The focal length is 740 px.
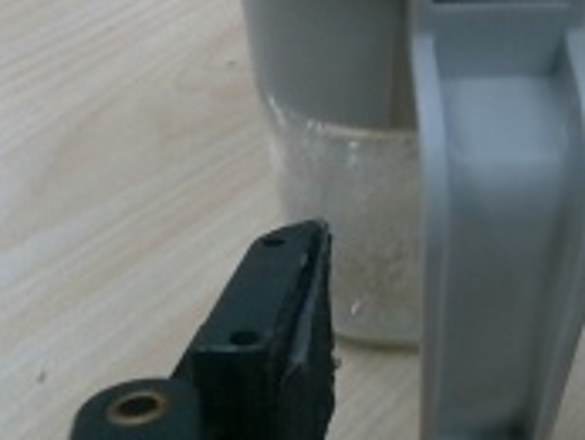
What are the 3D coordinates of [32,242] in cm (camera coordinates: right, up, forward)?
(-6.5, -0.6, 20.1)

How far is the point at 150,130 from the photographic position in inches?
8.84

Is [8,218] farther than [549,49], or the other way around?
[8,218]

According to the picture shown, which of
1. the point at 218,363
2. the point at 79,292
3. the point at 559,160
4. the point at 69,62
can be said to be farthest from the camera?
the point at 69,62

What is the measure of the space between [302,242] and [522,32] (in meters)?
0.042

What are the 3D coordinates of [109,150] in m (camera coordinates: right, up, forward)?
(-0.050, 0.020, 0.220)

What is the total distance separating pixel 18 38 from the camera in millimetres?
261

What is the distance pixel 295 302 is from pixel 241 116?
0.147 metres

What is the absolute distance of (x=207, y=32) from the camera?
25.5 cm

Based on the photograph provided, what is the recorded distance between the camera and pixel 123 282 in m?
0.189

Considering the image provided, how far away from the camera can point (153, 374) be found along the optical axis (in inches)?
6.73

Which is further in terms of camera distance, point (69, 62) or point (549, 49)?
point (69, 62)

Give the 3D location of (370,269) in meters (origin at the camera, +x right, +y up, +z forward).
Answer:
(0.016, -0.010, 0.144)

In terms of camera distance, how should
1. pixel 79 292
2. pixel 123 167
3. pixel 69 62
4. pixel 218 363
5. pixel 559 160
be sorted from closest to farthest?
1. pixel 218 363
2. pixel 559 160
3. pixel 79 292
4. pixel 123 167
5. pixel 69 62

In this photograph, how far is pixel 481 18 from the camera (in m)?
0.098

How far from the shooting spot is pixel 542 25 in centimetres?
9.8

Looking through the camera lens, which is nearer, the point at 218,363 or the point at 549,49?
the point at 218,363

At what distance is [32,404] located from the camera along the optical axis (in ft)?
0.556

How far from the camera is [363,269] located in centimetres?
14.5

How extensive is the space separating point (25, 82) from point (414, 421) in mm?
164

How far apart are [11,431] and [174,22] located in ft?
0.483

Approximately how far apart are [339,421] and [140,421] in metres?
0.094

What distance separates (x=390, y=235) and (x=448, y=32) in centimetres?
5.0
